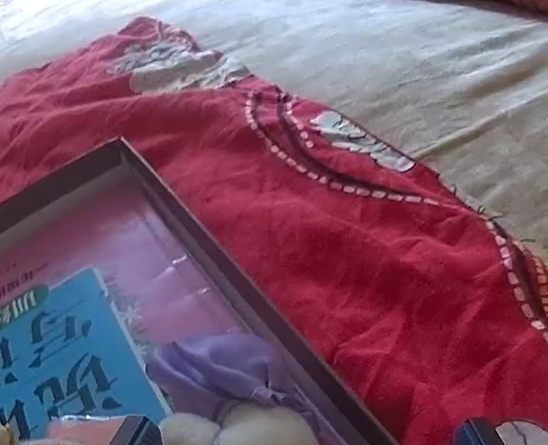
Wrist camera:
**Question:** Along the viewing direction, how far away is point [330, 151]?
**Answer:** 0.297 m

**Question:** Along the viewing direction, how far away is point [478, 231]?
**Answer:** 0.230 m

**Question:** Along the viewing direction, how far away is point [50, 45]?
**Answer:** 0.746 m

**Question:** Along the viewing direction, how far away is point [299, 413]?
**Answer:** 0.144 m

